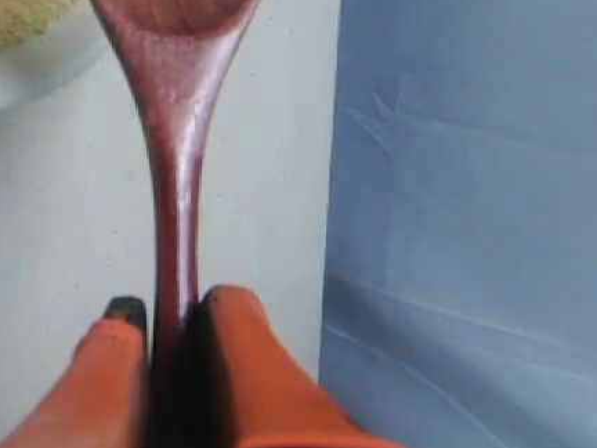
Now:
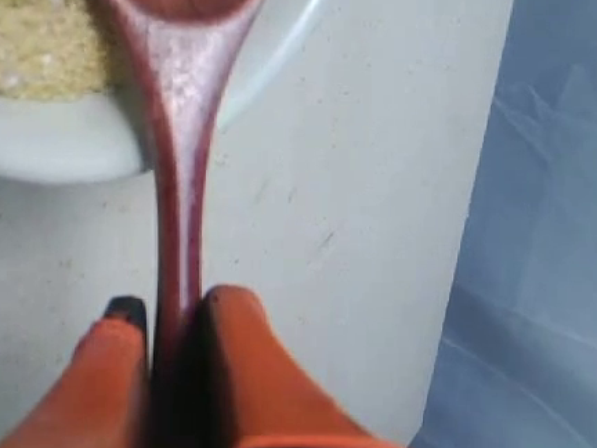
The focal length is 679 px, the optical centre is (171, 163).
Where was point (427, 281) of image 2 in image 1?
[298, 263]
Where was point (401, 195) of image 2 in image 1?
[261, 181]
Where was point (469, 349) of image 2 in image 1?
[351, 333]
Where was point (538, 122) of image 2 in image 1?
[382, 122]
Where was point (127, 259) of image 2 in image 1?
[16, 223]
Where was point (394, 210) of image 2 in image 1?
[257, 195]
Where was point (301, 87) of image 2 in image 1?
hidden
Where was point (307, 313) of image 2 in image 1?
hidden
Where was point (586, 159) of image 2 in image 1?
[423, 151]
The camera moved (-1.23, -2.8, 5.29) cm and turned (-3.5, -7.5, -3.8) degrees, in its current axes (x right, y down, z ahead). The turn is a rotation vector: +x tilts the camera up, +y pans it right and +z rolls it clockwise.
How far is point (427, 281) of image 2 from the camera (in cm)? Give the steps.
Same point in image 1: (298, 263)
Lens distortion: small
With the camera's turn undone = (298, 263) rotated by (3.5, 7.5, 3.8) degrees = (386, 235)
Parallax in y = 235 - 281 = -46 px
Pixels from centre = 235 - 163 = 72 px
Depth = (focal length · move down - pixels from centre · move ahead) / parallax = (679 · (-2.8) - 72 · 5.29) / (-46) = (-1901.2 - 380.88) / (-46) = -2282.08 / (-46) = 49.6 cm
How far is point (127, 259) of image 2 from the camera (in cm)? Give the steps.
Same point in image 1: (16, 223)
Lens distortion: small
With the camera's turn undone = (16, 223) rotated by (3.5, 7.5, 3.8) degrees = (105, 173)
Parallax in y = 173 - 259 = -86 px
Pixels from centre = 173 - 163 = 10 px
Depth = (focal length · move down - pixels from centre · move ahead) / parallax = (679 · (-2.8) - 10 · 5.29) / (-86) = (-1901.2 - 52.9) / (-86) = -1954.1 / (-86) = 22.7 cm
